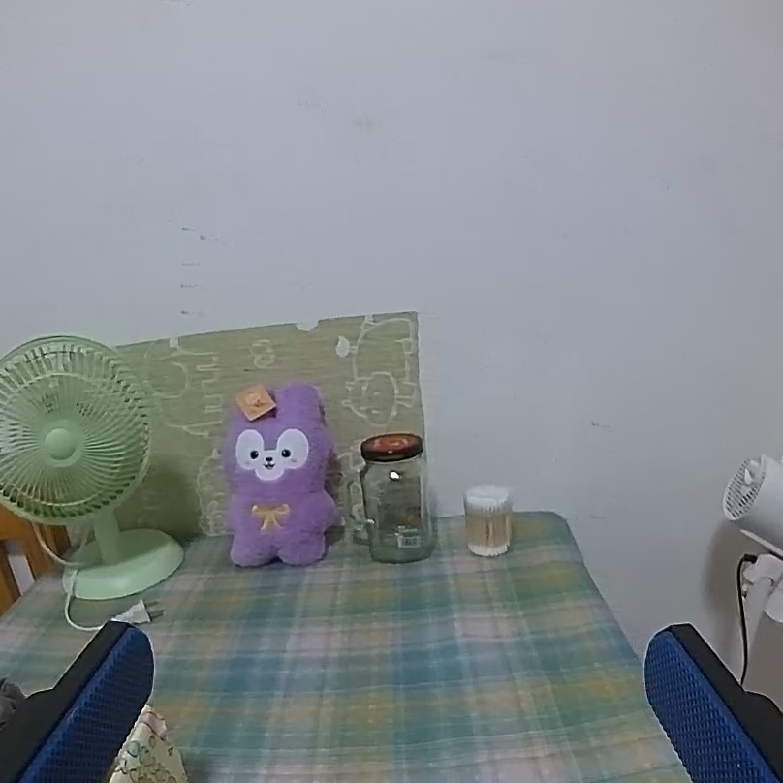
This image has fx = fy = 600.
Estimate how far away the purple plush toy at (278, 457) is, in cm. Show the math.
Physical size ≈ 21.6 cm
Edges: (272, 391), (288, 563)
Size in pixels = √((288 - 272)² + (563 - 391)²) = 173 px
Distance from the camera = focal length × physical size / size in pixels = 600 × 21.6 / 173 = 74.9 cm
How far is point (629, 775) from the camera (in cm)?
35.4
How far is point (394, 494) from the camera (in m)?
0.69
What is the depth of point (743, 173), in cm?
67.4
